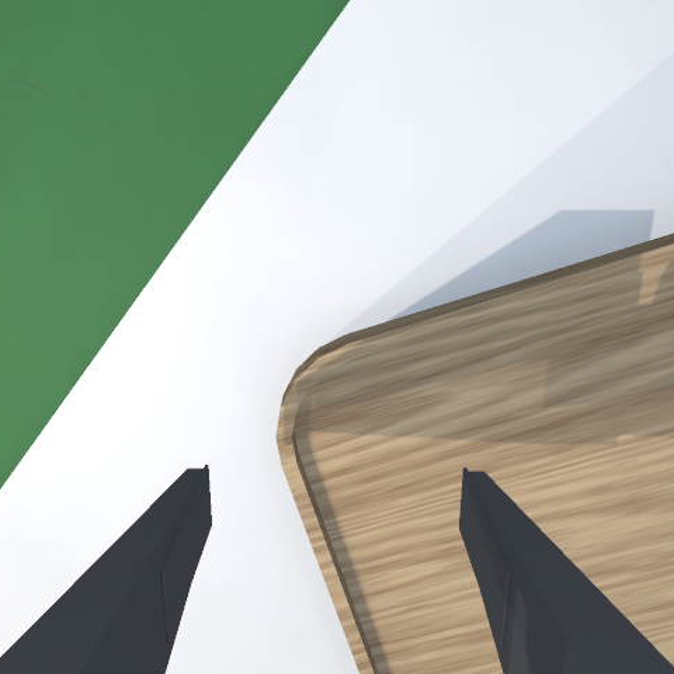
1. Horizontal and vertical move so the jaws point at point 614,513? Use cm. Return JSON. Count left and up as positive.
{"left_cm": -8.5, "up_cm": -3.0}
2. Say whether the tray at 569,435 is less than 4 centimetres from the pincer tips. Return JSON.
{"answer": false}
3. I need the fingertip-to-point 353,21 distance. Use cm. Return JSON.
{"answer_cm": 11.6}
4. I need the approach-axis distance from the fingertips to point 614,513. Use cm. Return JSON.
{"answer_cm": 4.1}
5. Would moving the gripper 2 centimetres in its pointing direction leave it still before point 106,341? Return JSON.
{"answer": true}
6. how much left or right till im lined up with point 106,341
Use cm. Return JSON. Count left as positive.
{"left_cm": 6.6}
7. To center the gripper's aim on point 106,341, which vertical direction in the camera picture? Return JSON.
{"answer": "up"}
